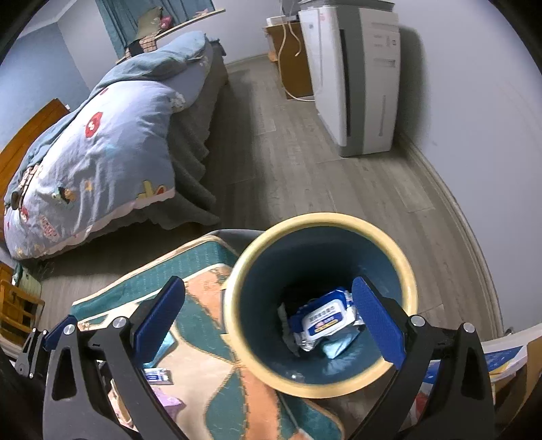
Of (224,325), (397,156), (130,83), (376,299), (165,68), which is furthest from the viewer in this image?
(397,156)

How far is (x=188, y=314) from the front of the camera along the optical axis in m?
0.29

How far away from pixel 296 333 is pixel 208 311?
198 mm

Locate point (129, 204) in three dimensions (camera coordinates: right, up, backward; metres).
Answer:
(-0.317, 0.039, -0.400)

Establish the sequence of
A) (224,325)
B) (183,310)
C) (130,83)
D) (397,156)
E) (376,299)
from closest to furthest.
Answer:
(376,299) < (224,325) < (183,310) < (130,83) < (397,156)

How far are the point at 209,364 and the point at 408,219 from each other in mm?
627

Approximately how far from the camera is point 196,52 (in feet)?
2.17

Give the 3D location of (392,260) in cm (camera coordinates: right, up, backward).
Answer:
(17.2, -5.3, -24.9)

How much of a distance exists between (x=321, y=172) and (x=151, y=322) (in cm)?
72.2

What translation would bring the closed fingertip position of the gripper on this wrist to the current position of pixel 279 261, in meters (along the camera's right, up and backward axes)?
(0.018, -0.030, -0.216)

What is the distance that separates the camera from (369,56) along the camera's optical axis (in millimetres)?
405

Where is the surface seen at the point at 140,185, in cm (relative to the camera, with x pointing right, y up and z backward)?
(-25.8, 7.4, -36.0)

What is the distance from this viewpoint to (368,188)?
2.073 ft

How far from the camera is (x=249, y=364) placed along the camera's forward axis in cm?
21.0

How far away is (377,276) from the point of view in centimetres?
30.1

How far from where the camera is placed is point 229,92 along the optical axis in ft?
4.70

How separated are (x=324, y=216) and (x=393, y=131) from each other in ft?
2.00

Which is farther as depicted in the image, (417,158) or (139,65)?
(417,158)

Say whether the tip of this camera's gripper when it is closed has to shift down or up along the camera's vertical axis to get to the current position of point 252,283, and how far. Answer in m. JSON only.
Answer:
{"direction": "down", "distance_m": 0.057}

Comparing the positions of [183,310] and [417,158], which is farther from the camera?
[417,158]

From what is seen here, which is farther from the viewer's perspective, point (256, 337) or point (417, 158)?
point (417, 158)

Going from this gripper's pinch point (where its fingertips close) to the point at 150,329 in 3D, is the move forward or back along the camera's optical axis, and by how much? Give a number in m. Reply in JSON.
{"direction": "back", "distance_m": 0.061}

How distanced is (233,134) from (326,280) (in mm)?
870

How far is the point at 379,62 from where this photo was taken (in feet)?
1.37

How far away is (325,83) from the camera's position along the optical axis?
23.80 inches

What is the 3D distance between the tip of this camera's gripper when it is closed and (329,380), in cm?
19.2

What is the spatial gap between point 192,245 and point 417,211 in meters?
0.64
